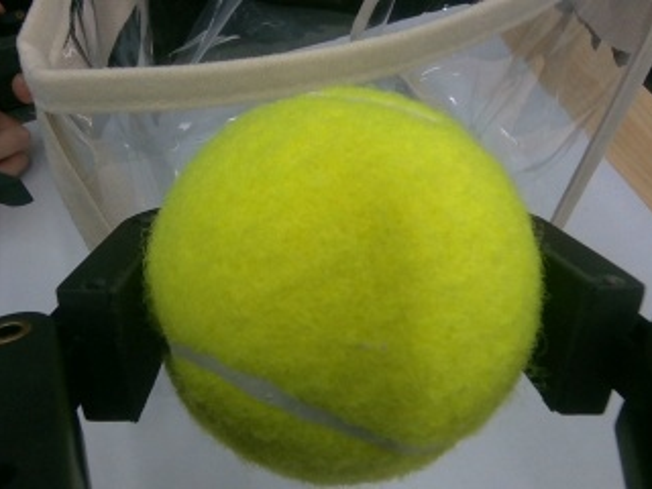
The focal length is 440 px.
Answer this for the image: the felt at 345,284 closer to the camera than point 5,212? Yes.
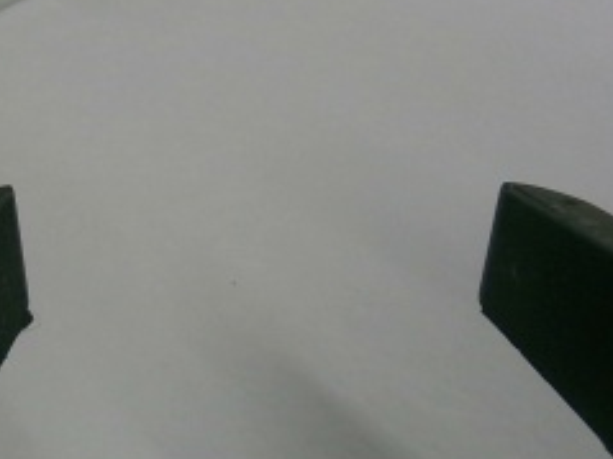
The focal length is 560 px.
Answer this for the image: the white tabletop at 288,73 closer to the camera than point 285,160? No.
